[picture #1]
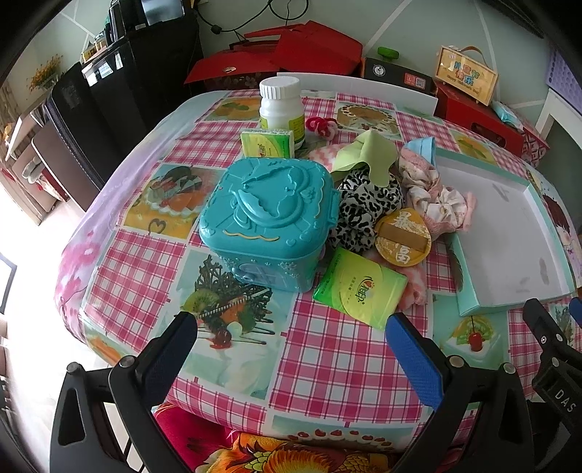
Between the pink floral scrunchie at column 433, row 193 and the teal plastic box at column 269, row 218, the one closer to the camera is the teal plastic box.
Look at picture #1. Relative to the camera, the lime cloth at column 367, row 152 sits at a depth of 0.158 m.
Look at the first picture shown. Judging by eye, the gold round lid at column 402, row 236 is 0.168 m from the camera.
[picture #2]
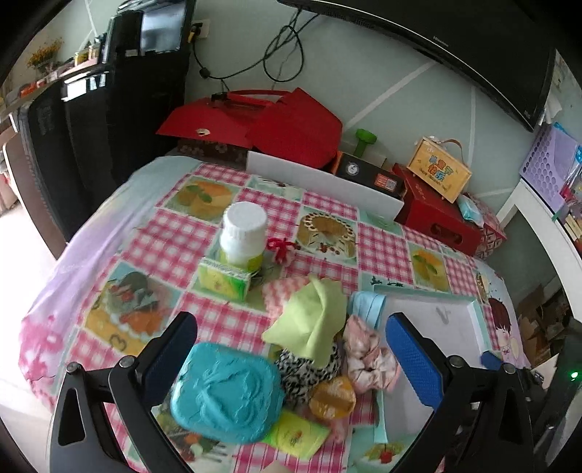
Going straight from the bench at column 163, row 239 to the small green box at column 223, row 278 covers 0.139 m.
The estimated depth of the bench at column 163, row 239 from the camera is 0.309 m.
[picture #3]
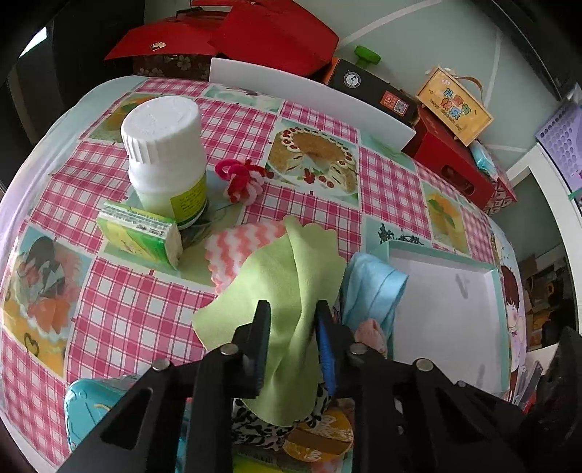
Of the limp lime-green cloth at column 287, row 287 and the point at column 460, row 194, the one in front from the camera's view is the limp lime-green cloth at column 287, row 287.
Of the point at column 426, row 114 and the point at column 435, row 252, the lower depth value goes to the point at column 435, row 252.
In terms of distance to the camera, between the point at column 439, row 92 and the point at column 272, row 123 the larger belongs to the point at column 439, row 92.
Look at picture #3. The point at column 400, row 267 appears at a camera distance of 0.223 m.
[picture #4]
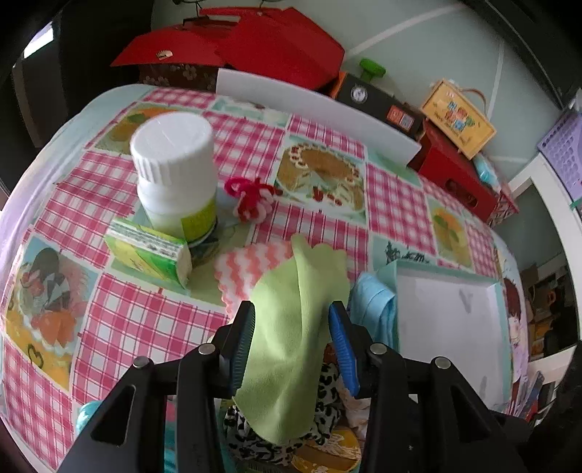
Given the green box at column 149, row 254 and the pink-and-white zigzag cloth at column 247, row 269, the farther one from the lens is the pink-and-white zigzag cloth.
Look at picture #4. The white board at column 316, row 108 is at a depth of 0.327 m.
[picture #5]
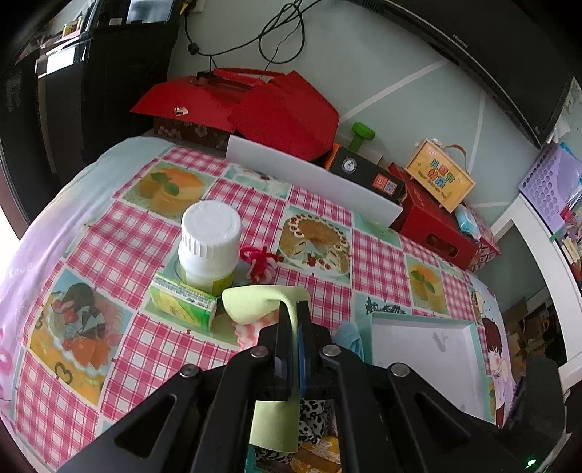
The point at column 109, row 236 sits 0.213 m from the camera.
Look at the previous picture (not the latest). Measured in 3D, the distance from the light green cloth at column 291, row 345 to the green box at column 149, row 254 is 0.103 m.
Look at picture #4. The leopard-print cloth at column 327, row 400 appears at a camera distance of 0.106 m.
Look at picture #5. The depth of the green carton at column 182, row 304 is 0.173 m.
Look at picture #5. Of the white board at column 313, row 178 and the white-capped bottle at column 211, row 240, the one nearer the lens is the white-capped bottle.
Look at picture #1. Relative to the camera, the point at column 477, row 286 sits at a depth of 0.170 m.
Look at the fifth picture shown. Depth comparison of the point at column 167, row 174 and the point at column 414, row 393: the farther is the point at column 167, row 174.
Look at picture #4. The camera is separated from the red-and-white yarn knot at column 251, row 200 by 0.188 m.
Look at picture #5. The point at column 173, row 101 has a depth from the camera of 0.395 m.
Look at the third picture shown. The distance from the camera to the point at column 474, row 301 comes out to 0.249 m.
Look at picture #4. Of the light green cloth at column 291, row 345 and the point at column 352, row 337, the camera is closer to the point at column 352, row 337.
